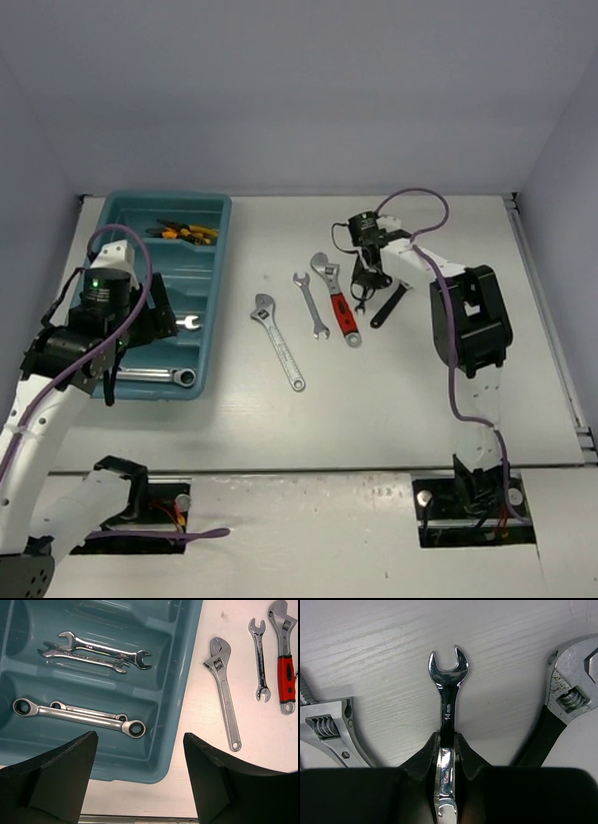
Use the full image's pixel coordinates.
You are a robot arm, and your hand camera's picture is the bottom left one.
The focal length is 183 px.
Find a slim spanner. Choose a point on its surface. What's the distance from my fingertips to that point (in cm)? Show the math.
Where the fingertips would meet: at (140, 735), depth ≈ 14.9 cm
Slim spanner: at (259, 660), depth ≈ 39.9 cm
Ahead = object depth - fingertip depth = 39.9 - 14.9 = 25.0 cm
Right of the fingertips ≈ 25.6 cm
Down from the fingertips ≈ -13.6 cm
Total distance = √(ahead² + right² + down²) = √(25.0² + 25.6² + (-13.6)²) = 38.3 cm
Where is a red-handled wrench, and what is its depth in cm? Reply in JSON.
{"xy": [285, 665], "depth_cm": 39.7}
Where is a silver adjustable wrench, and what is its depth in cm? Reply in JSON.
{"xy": [224, 693], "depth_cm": 38.0}
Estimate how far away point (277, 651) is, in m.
0.408
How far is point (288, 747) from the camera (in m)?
0.424
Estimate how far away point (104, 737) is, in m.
0.340
